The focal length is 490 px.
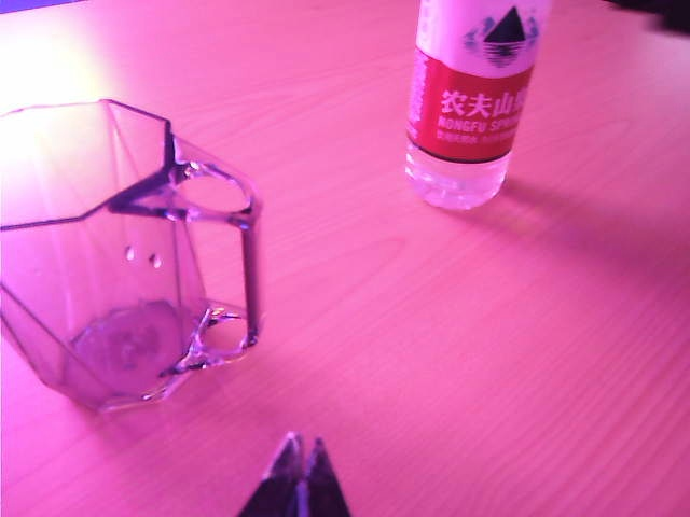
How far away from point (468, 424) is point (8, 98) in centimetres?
44.7

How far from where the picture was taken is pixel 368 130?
389mm

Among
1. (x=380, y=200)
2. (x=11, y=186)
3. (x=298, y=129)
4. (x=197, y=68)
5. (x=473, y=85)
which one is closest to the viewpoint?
(x=11, y=186)

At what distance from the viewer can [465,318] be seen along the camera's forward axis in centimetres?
24.9

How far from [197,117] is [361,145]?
0.137 metres

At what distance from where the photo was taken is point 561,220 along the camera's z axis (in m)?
0.311

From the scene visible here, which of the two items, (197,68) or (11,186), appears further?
(197,68)

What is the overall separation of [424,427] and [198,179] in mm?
225

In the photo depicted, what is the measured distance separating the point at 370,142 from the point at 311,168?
58mm

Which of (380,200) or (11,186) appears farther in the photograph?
(380,200)

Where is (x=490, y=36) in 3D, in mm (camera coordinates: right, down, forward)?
(66, -109, 240)

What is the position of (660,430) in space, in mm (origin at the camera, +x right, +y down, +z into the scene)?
(129, 72, 207)

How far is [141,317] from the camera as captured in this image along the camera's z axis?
175mm

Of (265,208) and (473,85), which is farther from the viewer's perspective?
(265,208)

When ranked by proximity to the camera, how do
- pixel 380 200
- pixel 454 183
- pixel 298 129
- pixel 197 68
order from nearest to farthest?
1. pixel 454 183
2. pixel 380 200
3. pixel 298 129
4. pixel 197 68

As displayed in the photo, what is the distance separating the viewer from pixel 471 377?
0.223 meters

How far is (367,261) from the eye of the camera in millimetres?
278

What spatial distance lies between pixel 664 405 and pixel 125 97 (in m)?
0.437

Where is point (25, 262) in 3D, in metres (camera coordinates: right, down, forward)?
(-0.094, 0.001, 0.140)

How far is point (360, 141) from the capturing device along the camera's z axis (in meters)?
0.377

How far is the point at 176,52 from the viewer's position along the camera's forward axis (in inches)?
19.49

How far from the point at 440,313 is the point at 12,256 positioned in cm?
18.2

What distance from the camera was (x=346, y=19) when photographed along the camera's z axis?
58.1 cm
